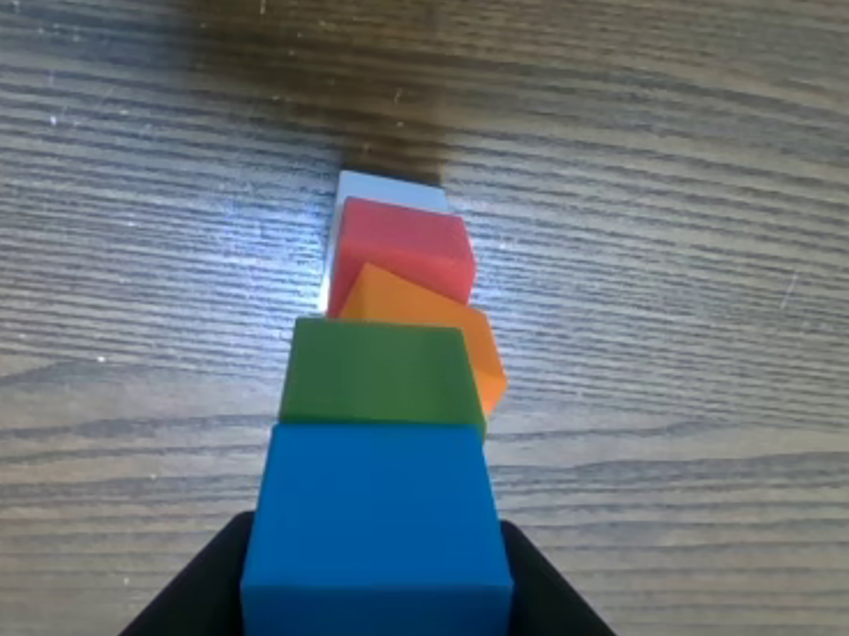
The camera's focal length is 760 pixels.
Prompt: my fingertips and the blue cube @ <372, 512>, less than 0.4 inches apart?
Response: no

